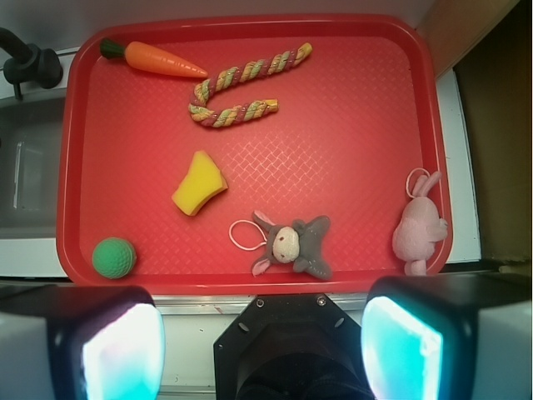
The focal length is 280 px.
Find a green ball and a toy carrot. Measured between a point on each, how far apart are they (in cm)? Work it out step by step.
Green ball: at (113, 257), depth ≈ 29.5 cm
Toy carrot: at (157, 58), depth ≈ 34.6 cm
Gap across the image ≈ 24.8 cm
Depth gap = 34.6 - 29.5 = 5.1 cm
Total distance = √(gap across the image² + depth gap²) = √(24.8² + 5.1²) = 25.3 cm
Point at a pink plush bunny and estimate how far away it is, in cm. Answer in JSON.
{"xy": [419, 226], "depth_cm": 30.9}
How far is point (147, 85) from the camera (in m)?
0.358
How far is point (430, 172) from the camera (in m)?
0.342
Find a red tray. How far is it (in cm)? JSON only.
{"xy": [75, 167], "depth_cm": 33.8}
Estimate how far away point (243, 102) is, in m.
0.357
